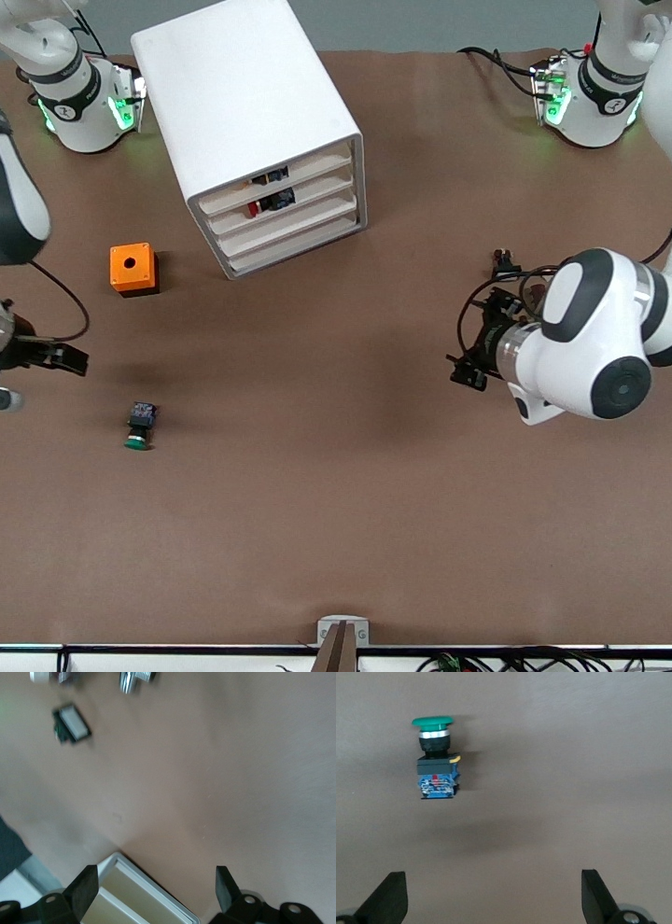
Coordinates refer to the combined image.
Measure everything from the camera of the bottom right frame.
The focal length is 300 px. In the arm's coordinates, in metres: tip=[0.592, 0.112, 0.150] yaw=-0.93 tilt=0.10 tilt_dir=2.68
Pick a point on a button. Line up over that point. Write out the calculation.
Button: pixel (436, 764)
Going straight down, the gripper lands at: (514, 803)
Offset right in the image ≈ -0.069 m
Offset up in the image ≈ 0.045 m
Image right, in the arm's axes = (cos(yaw), sin(yaw)) = (cos(-0.93), sin(-0.93)) = (0.598, -0.802)
Image up, in the arm's axes = (-sin(yaw), cos(yaw)) = (0.802, 0.598)
Move = offset right × image right + offset up × image up = -0.069 × (0.598, -0.802) + 0.045 × (0.802, 0.598) = (-0.005, 0.082) m
New position = tip + move = (0.592, 0.112) + (-0.005, 0.082) = (0.587, 0.194) m
Length of the move = √((-0.005)² + 0.082²) = 0.082 m
Already lined up (within 0.02 m)? 0.082 ≥ 0.02, so no
